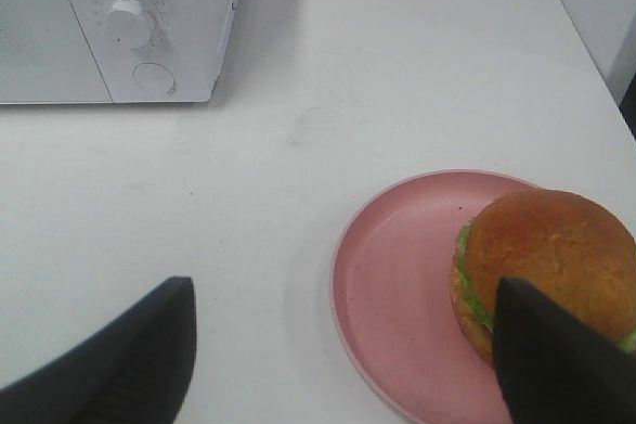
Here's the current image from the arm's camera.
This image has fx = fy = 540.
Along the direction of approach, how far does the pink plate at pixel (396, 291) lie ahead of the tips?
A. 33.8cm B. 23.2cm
B. 23.2cm
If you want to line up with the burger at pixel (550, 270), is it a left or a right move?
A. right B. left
A. right
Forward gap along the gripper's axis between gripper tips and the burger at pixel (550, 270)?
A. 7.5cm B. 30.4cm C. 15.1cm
C. 15.1cm
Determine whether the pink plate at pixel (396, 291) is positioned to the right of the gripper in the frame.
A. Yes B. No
A. Yes
